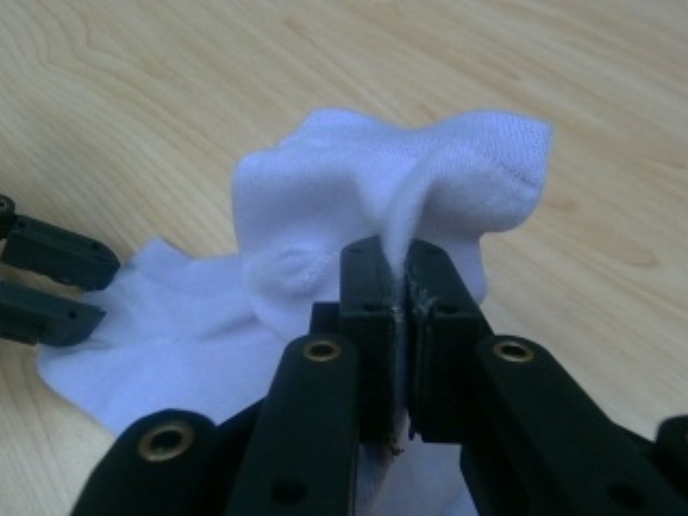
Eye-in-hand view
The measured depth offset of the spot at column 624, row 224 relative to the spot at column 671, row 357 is 3.3 centimeters.
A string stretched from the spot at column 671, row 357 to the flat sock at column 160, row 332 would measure 20.6 centimeters.
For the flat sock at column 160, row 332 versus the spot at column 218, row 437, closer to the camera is the spot at column 218, row 437.
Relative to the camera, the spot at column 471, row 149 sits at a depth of 9.9 centimeters.
